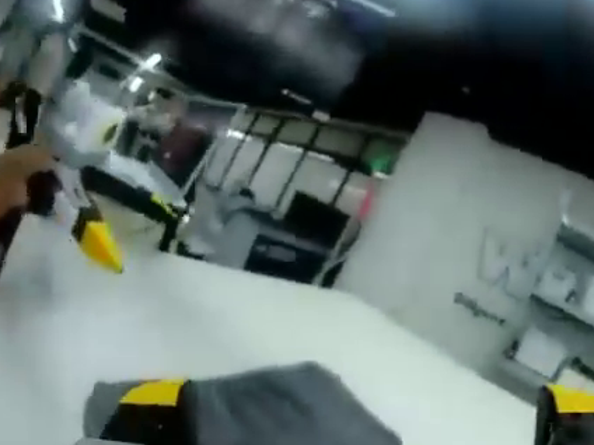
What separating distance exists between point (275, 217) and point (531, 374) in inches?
101.02

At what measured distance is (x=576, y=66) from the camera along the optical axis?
1.158m

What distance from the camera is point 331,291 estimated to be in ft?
3.681

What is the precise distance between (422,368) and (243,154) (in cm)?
534.1

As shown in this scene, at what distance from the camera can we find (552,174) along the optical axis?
6.641 ft

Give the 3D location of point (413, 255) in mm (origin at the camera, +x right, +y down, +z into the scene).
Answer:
(1090, 302, 2628)

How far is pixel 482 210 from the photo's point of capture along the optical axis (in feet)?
7.813

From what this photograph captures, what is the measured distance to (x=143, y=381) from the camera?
0.263 metres

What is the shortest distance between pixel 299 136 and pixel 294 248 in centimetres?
274.0

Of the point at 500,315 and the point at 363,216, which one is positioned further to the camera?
the point at 363,216

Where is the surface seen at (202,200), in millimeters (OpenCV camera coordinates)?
(-902, -216, 2732)

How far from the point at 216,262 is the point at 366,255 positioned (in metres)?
1.435

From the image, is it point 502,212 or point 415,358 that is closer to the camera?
point 415,358

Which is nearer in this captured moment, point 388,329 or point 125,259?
point 125,259

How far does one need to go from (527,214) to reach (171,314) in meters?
2.822

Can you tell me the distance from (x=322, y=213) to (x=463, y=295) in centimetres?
199.6

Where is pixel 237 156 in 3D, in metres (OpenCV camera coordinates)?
(-1.185, -1.292, 5.649)

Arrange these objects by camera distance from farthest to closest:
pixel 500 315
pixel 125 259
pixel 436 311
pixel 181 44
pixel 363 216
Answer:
1. pixel 363 216
2. pixel 436 311
3. pixel 500 315
4. pixel 181 44
5. pixel 125 259

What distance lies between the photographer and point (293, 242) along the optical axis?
2.583 metres

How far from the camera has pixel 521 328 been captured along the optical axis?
67.88 inches

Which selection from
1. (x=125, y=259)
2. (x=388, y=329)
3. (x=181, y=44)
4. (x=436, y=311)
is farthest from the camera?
(x=436, y=311)

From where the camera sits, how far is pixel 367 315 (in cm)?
99.5

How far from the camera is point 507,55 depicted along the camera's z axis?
1603mm
